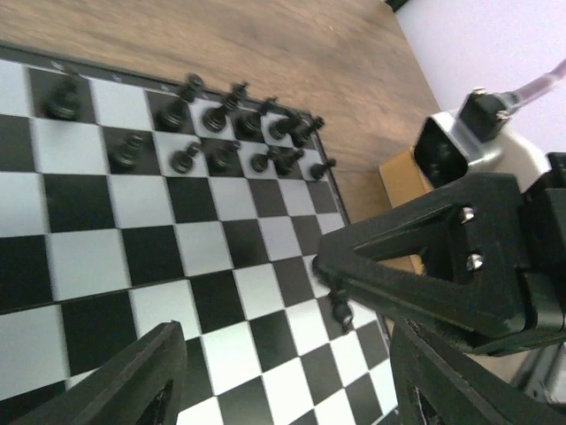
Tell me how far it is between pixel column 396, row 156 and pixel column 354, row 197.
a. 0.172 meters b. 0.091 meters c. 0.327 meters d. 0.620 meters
b
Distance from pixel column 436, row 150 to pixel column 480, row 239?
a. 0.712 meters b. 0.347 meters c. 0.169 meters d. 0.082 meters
d
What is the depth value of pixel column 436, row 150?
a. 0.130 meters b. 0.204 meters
b
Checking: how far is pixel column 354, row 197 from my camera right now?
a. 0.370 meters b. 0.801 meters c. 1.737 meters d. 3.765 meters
a
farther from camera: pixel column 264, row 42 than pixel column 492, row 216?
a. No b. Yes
b
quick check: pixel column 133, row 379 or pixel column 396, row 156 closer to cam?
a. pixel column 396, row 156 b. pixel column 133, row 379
b
